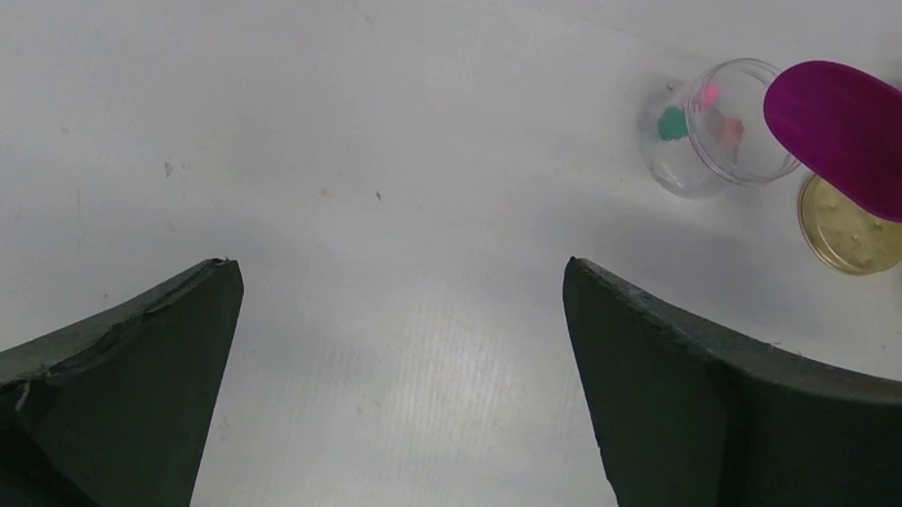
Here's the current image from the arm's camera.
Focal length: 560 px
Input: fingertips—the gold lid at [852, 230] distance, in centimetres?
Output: From the fingertips, the distance to the gold lid at [852, 230] comes to 41.3 cm.
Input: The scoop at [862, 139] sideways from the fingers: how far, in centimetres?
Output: Lining my fingers up with the scoop at [862, 139] takes a sideways move of 24.3 cm to the right.
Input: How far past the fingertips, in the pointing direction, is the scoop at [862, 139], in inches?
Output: Projected onto the approach axis, the distance from the fingertips to the scoop at [862, 139] comes to 5.2 in.
